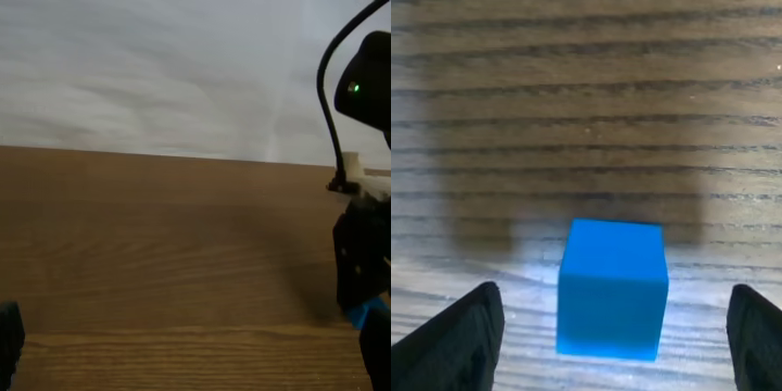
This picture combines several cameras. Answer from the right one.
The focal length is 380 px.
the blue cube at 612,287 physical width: 1.0 inches.
